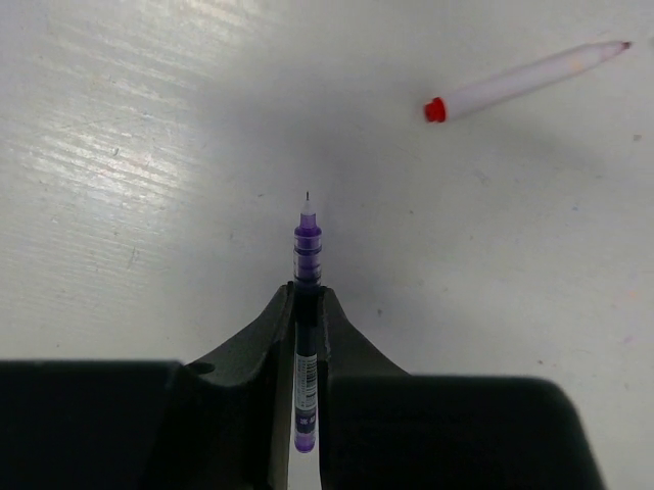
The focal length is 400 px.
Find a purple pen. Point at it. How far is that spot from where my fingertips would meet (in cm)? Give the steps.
Where the fingertips would meet: at (309, 295), depth ≈ 14.9 cm
Purple pen: at (308, 234), depth ≈ 13.2 cm
Forward = object depth − fingertip depth = 13.2 − 14.9 = -1.7 cm
Right of the fingertips ≈ 0.0 cm
Down from the fingertips ≈ -2.2 cm
Total distance = √(forward² + right² + down²) = √((-1.7)² + 0.0² + (-2.2)²) = 2.8 cm
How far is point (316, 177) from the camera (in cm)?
16.0
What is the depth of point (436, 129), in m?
0.16
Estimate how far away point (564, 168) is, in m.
0.18
